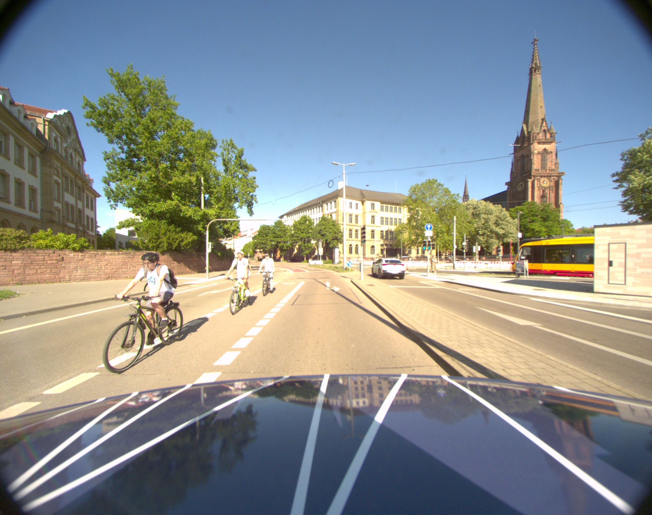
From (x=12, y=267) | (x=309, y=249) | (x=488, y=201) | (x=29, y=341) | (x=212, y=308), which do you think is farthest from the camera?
(x=309, y=249)

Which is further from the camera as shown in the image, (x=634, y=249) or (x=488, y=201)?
(x=488, y=201)

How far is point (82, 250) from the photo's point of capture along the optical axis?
1631 cm

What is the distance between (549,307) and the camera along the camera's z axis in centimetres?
791

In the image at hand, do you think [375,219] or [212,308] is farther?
[375,219]

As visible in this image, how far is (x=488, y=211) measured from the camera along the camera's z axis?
2351 inches

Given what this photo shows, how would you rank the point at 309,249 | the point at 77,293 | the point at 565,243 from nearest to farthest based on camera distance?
the point at 77,293 → the point at 565,243 → the point at 309,249

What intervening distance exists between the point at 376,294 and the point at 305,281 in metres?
8.27

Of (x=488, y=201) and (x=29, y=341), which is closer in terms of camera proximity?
(x=29, y=341)

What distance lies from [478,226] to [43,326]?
70.3 m

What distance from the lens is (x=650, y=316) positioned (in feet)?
21.4

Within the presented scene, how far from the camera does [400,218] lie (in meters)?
76.1

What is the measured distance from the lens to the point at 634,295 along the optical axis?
886 cm

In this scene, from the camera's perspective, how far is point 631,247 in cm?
890

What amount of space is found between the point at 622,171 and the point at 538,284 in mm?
44422

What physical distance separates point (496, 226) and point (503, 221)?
5.93ft

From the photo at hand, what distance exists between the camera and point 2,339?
539 cm

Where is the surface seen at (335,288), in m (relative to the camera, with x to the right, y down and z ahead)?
(0.48, 1.57, 12.75)

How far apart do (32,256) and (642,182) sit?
63.5m

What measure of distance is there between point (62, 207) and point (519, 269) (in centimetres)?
5376

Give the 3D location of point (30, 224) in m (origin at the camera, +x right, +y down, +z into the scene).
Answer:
(-33.37, -3.94, 25.74)

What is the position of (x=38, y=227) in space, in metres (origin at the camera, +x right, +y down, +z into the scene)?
(-34.54, -3.88, 27.37)

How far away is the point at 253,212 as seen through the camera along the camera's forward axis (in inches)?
1023
